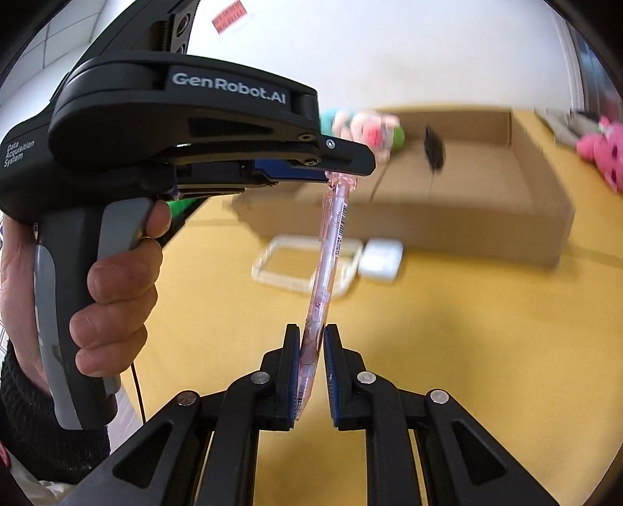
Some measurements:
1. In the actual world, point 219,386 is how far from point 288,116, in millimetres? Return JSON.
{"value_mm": 253}
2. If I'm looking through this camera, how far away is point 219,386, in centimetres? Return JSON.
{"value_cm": 22.3}
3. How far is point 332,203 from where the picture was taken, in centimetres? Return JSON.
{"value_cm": 12.9}
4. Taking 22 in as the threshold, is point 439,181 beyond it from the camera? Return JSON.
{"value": false}
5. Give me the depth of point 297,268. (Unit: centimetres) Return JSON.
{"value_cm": 30.5}
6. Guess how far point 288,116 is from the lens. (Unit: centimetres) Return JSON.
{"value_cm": 6.6}
